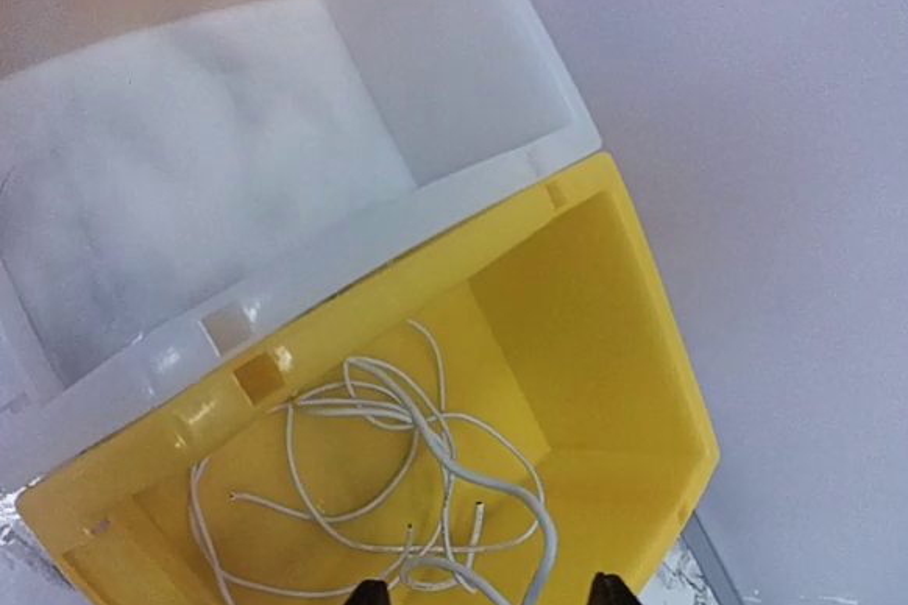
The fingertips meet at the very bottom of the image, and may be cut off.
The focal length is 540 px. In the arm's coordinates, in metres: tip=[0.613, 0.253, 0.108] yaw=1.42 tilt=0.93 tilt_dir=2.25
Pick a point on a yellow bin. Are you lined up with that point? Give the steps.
Yellow bin: at (539, 295)
Where the gripper would land if lowered straight down: (308, 531)
Error right in the picture ≈ 0.071 m
Error up in the picture ≈ 0.081 m
Picture right, in the arm's axes = (cos(yaw), sin(yaw)) = (cos(1.42), sin(1.42)) = (0.150, 0.989)
Picture up, in the arm's axes = (-sin(yaw), cos(yaw)) = (-0.989, 0.150)
Move = error right * picture right + error up * picture up = 0.071 * (0.150, 0.989) + 0.081 * (-0.989, 0.150) = (-0.069, 0.082) m
Goal = tip + move = (0.613, 0.253) + (-0.069, 0.082) = (0.544, 0.335) m
Distance to move = sqrt((-0.069)^2 + 0.082^2) = 0.107 m
Lined up (within 0.02 m)? 0.107 >= 0.02, so no
